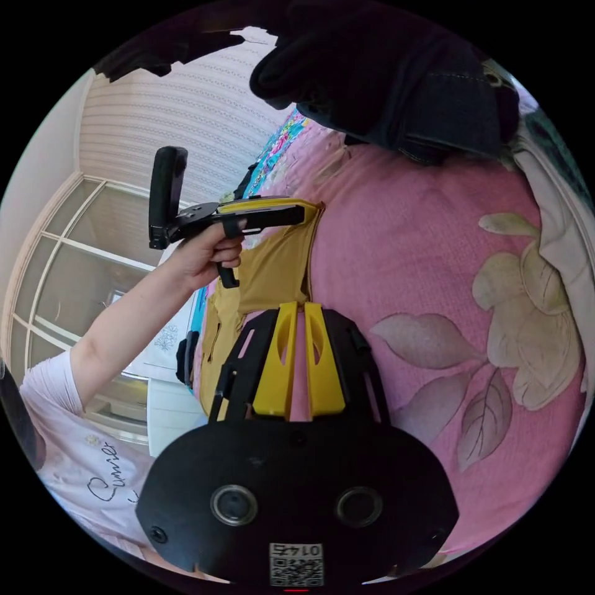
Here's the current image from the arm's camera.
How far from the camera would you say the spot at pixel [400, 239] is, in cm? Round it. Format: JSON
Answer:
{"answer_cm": 12}
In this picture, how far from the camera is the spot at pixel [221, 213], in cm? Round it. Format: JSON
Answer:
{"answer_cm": 17}
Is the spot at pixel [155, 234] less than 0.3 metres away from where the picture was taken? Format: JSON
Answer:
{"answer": true}
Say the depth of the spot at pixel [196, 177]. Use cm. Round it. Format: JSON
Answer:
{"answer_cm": 168}
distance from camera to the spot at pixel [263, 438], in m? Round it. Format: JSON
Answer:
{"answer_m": 0.04}
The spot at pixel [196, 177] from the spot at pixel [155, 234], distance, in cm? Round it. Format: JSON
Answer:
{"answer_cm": 237}
